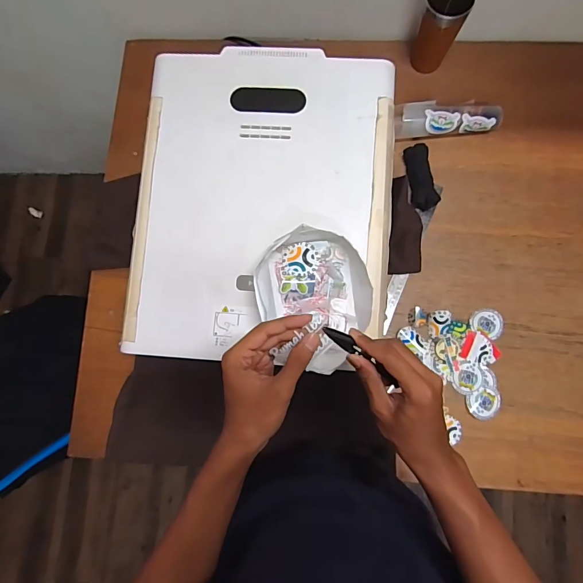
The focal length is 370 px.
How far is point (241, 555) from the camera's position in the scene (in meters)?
0.353

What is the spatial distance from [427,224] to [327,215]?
0.865 ft

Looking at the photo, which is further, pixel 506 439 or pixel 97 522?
pixel 97 522

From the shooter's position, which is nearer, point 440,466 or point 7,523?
point 440,466

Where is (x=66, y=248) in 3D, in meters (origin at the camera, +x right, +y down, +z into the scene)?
(-1.014, -0.196, 1.656)

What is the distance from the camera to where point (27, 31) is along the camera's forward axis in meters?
1.405

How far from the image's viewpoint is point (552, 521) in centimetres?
135.8

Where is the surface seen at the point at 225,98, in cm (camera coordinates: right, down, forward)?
(-10.9, -31.7, 60.4)

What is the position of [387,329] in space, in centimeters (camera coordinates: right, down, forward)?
(18.1, 7.2, 69.4)

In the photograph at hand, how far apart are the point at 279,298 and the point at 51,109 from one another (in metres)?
1.652

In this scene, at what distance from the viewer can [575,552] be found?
1337 mm

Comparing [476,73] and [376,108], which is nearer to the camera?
[376,108]

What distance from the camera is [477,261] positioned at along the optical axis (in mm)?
717

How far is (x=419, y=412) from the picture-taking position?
350 mm

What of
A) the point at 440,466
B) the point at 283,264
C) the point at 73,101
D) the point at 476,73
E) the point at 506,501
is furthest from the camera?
the point at 73,101

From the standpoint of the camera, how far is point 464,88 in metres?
0.806

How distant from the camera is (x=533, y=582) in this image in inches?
13.41

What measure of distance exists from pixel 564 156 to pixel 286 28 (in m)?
0.667

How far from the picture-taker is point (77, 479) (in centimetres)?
144.0

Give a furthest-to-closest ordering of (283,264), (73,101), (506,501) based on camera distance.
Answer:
(73,101), (506,501), (283,264)

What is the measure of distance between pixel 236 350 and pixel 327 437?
428mm

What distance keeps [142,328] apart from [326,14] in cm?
76.5

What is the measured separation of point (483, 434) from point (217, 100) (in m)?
0.746
